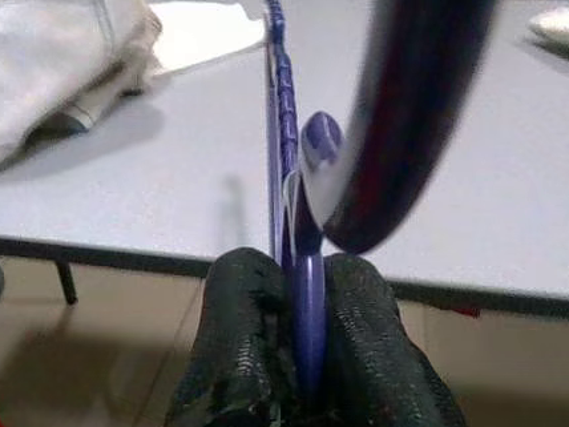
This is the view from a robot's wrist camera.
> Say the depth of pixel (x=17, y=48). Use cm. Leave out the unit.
35.5
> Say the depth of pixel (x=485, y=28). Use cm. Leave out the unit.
6.6
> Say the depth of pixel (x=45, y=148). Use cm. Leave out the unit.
39.5
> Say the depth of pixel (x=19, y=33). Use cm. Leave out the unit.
35.7
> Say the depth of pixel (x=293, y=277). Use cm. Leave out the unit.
7.6
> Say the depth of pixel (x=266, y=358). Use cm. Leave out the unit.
6.4
